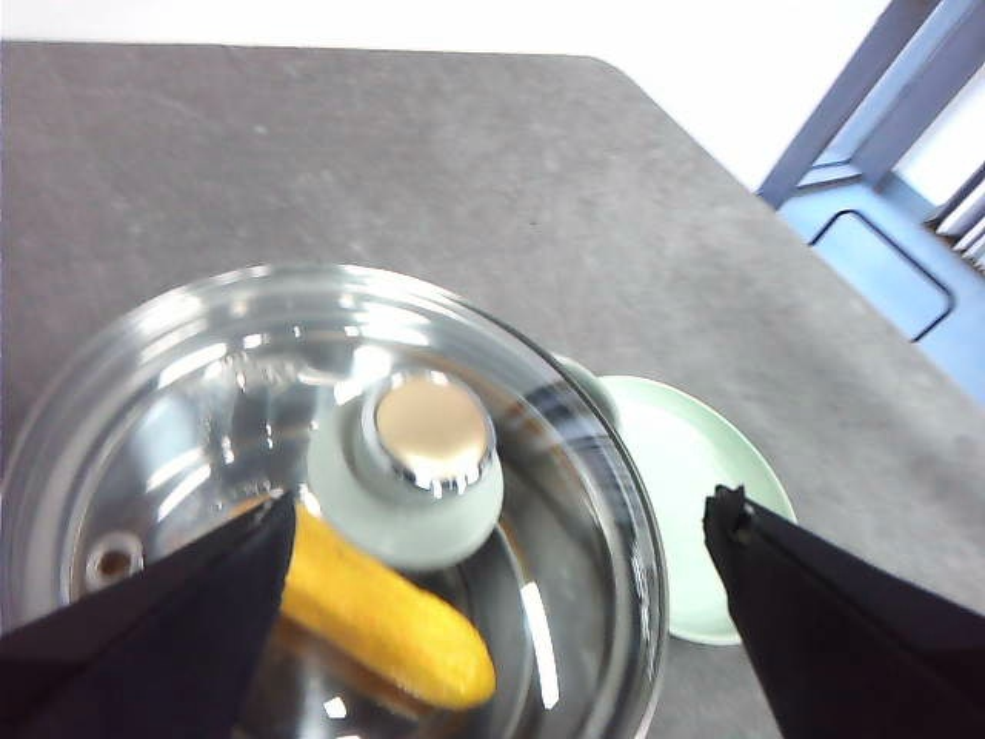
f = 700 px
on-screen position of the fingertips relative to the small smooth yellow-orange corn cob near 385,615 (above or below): above
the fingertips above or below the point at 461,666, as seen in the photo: above
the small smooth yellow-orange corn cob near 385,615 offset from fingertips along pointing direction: 0.098 m
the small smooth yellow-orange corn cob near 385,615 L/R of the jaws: left
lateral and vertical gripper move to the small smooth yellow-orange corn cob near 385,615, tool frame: 0.044 m to the left, then 0.106 m down
